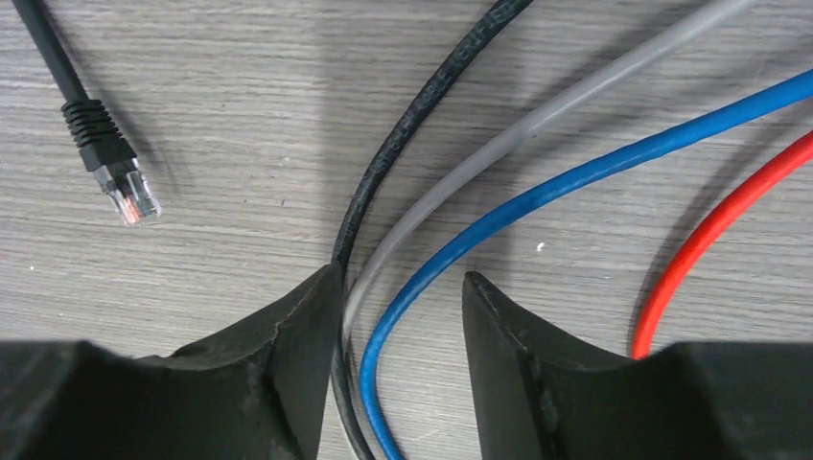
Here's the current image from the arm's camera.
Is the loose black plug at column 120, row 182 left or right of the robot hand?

left

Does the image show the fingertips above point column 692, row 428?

yes

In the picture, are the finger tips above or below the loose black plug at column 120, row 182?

below

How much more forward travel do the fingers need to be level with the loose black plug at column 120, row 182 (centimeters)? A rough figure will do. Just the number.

2

